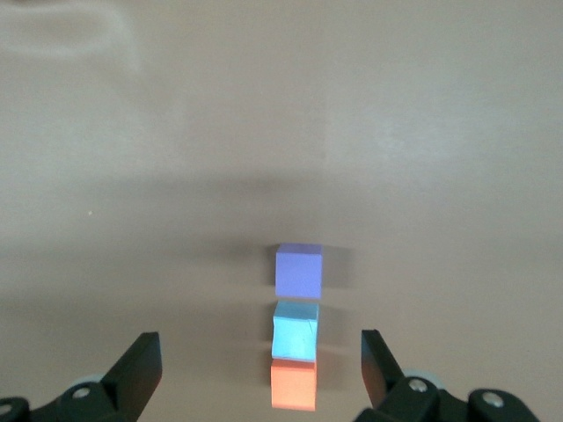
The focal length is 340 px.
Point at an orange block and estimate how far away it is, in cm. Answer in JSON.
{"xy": [294, 378], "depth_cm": 47.8}
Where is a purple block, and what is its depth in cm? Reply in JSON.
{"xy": [297, 259], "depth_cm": 45.0}
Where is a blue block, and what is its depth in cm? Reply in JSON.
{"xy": [296, 320], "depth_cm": 46.5}
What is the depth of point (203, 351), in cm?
55.7
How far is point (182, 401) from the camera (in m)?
0.58
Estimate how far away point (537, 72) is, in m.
0.43
